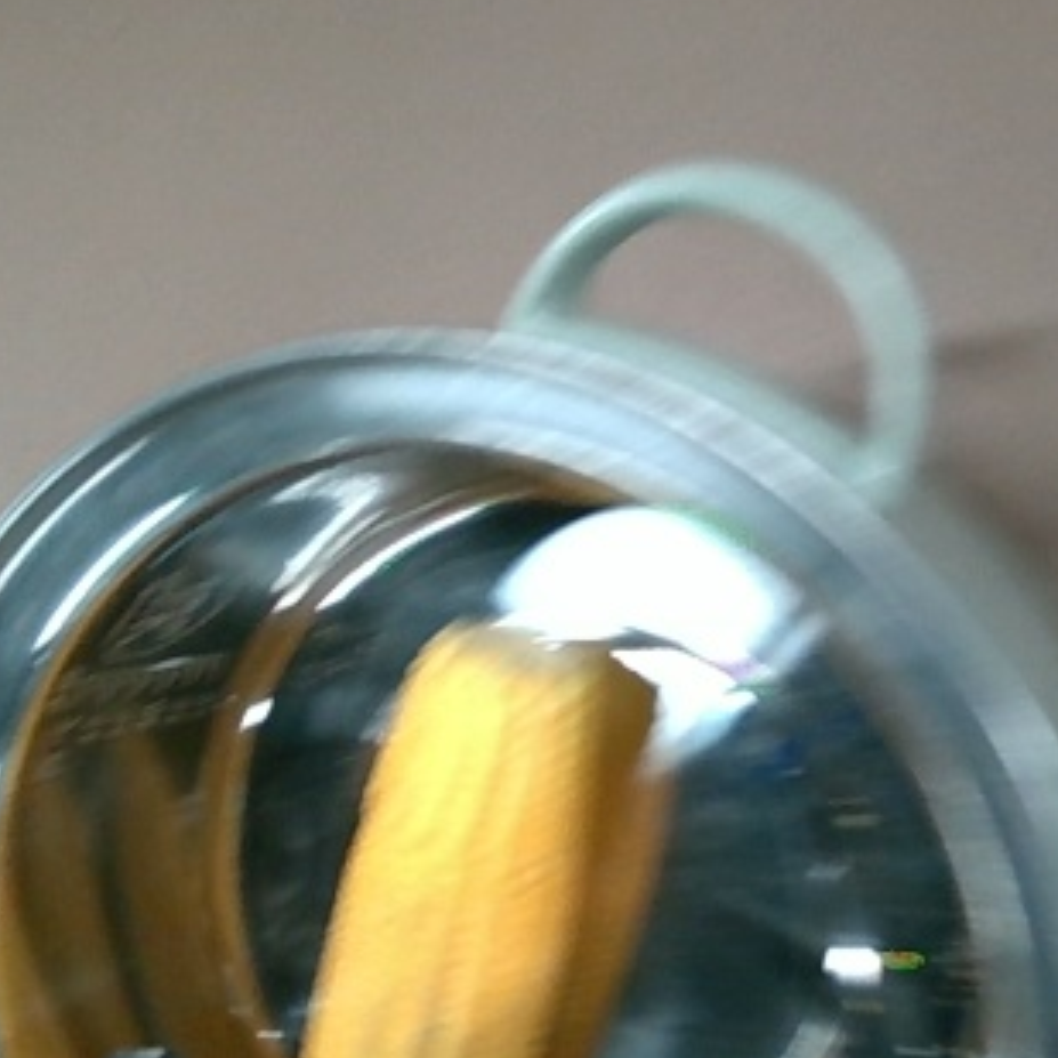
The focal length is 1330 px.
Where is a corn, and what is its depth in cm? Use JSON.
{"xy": [463, 891], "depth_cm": 22.4}
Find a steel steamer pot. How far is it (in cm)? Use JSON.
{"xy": [135, 720], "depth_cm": 27.2}
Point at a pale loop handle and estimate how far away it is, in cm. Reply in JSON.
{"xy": [782, 207], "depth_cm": 33.2}
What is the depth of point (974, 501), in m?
0.32
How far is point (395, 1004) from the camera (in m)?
0.23
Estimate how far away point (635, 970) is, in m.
0.28
